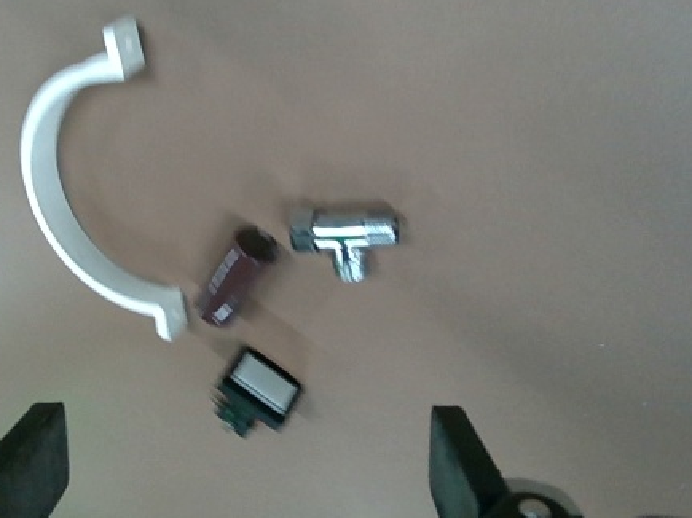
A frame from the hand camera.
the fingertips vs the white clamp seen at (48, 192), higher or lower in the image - Lower
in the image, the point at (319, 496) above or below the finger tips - Below
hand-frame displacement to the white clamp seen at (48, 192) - Left: 0.146 metres, up: 0.050 metres and forward: 0.245 metres
